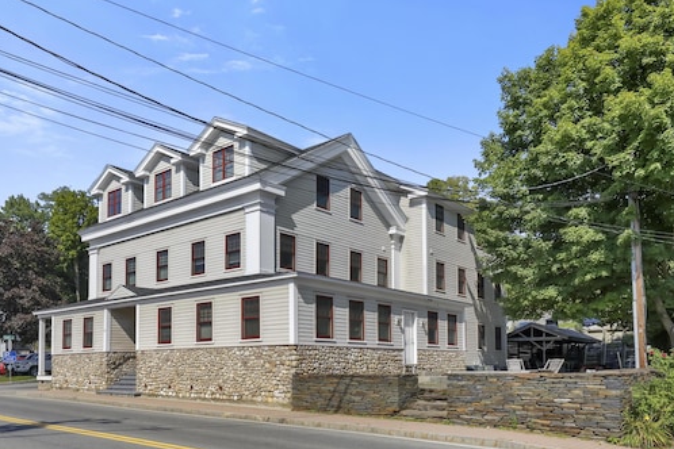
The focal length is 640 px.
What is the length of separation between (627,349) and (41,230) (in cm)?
4267

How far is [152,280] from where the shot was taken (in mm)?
30201

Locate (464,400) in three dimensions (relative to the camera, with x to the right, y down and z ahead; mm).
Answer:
(3379, 4675, 16863)

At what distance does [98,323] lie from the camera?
101ft

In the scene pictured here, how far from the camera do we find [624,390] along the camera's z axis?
14.5 m

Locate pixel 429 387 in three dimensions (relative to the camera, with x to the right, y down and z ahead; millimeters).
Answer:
(2698, 4756, 18562)

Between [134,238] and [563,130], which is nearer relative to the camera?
[563,130]

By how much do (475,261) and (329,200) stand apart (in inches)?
487

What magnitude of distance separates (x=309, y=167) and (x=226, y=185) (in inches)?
150

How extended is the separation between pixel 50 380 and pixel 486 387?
89.8ft

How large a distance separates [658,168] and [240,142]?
15.9 meters

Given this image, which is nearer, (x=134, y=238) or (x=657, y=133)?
(x=657, y=133)

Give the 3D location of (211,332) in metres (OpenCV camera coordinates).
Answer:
(-4.95, 4.25, 24.99)

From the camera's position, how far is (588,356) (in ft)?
137

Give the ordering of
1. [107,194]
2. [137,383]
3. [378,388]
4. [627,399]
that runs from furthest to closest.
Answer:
[107,194]
[137,383]
[378,388]
[627,399]

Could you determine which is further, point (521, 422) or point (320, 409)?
point (320, 409)

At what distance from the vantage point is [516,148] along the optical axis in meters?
28.2

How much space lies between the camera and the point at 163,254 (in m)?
29.9

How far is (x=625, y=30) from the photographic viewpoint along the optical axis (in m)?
23.7

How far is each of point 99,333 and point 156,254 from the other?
16.0 ft

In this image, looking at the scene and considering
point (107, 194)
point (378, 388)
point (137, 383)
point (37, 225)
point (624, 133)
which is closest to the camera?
point (378, 388)

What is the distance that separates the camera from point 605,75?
22.2 metres

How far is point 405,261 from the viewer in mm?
32944
